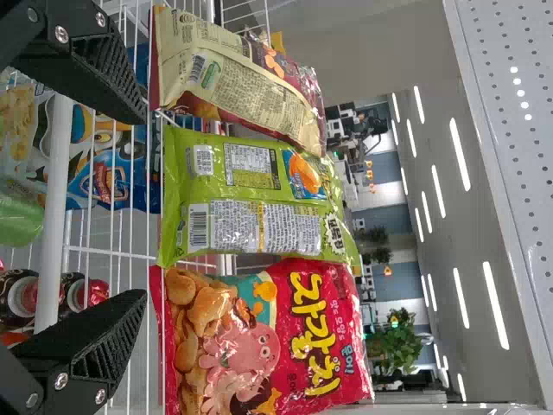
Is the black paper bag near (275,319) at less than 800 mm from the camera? no black paper bag in view
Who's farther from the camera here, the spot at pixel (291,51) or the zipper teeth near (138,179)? not in view
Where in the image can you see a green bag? (251,199)
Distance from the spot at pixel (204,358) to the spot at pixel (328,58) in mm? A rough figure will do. about 2015 mm
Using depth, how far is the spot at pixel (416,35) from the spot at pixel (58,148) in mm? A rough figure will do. about 2059 mm
